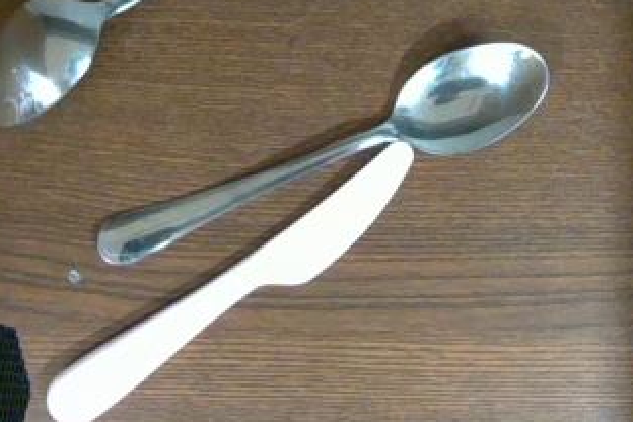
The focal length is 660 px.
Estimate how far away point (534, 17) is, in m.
0.29
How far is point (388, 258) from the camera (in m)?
0.27
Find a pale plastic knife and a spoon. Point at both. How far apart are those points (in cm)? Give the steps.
Pale plastic knife: pixel (106, 374), depth ≈ 26.3 cm
Spoon: pixel (475, 90), depth ≈ 27.8 cm
Offset across the image ≈ 19.0 cm
Depth offset = 27.8 − 26.3 = 1.5 cm
Total distance = √(offset across the image² + depth offset²) = √(19.0² + 1.5²) = 19.1 cm
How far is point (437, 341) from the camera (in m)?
0.27
